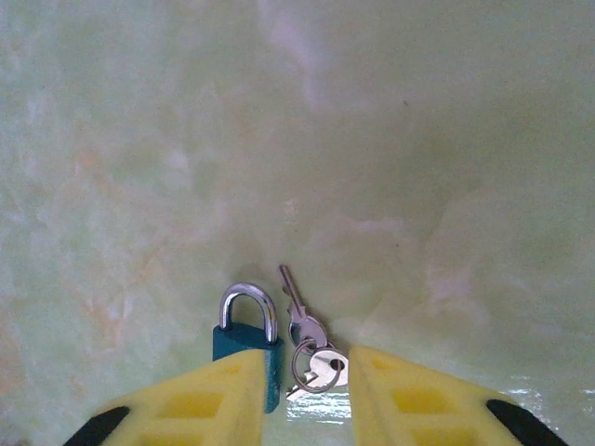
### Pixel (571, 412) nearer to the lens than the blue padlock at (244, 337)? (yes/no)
Yes.

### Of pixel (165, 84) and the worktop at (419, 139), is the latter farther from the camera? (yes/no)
No.

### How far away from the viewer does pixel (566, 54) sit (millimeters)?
Pixel (566, 54) sits about 76 millimeters away.

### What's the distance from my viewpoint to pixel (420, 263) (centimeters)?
Depth: 9.8 centimeters.

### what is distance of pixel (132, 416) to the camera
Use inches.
It's roughly 2.4 inches from the lens.

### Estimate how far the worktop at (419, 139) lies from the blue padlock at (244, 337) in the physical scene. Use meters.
Close to 0.082 meters.

